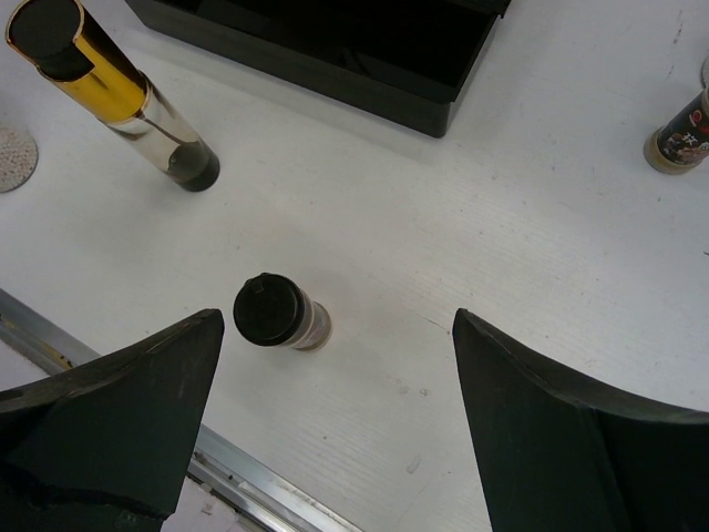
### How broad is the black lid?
3.9cm.

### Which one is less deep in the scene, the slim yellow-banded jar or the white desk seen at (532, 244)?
The slim yellow-banded jar.

